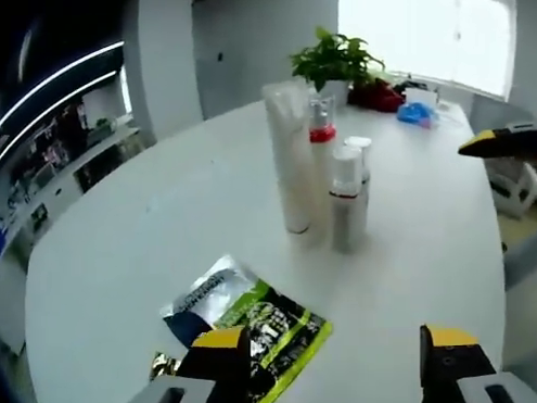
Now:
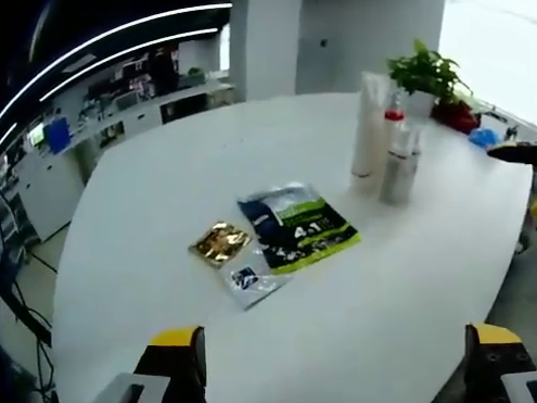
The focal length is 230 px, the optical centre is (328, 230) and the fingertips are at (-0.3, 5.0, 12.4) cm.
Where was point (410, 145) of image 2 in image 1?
[358, 175]
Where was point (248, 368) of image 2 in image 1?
out of view
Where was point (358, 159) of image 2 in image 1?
[291, 211]
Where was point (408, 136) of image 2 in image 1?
[353, 165]
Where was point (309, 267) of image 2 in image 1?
[285, 393]
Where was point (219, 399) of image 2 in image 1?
out of view
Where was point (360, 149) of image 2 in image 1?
[288, 199]
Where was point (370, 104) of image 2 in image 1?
[287, 129]
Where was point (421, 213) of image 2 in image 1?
[388, 250]
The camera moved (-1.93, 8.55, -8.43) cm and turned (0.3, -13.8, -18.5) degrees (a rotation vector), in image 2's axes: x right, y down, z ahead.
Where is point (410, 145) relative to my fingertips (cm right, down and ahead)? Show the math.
Same point in image 1: (358, 175)
Lens distortion: too large to triangulate
Estimated depth ≈ 28.5 cm
Right of the camera ≈ 11.2 cm
Down from the camera ≈ -11.7 cm
From the fingertips = (right, down, depth) − fingertips = (11.2, -11.7, 28.5) − (-0.3, 5.0, 12.4) = (11.5, -16.7, 16.1) cm
Would the fingertips close on that exact spot? no
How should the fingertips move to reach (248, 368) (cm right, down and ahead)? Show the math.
Same point in image 1: out of view, so can't triangulate
Estimated depth ≈ 15.8 cm
Right of the camera ≈ -6.6 cm
Down from the camera ≈ 11.4 cm
From the fingertips = (right, down, depth) − fingertips = (-6.6, 11.4, 15.8) − (-0.3, 5.0, 12.4) = (-6.3, 6.4, 3.4) cm
Would the fingertips close on that exact spot? no
